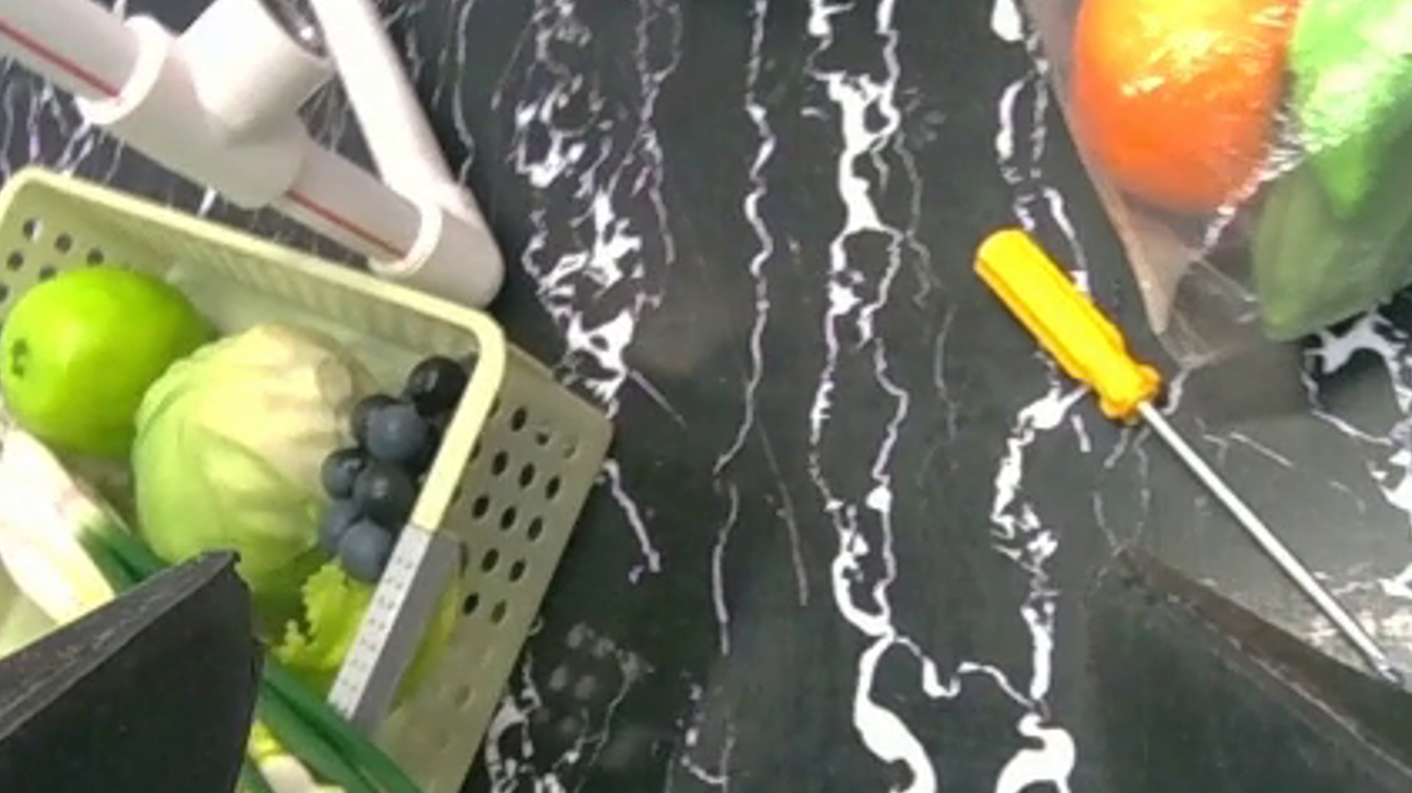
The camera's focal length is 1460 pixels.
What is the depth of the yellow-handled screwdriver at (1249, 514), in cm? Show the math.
True size ≈ 16.1 cm
Edges: (987, 240), (1401, 673)
Apparent size = √((1401 − 987)² + (673 − 240)²) = 599 px
Distance from the camera = focal length × true size / apparent size = 1460 × 16.1 / 599 = 39.2 cm
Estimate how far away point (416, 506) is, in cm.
42.2
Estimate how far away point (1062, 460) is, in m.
0.416
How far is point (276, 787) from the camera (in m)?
0.400
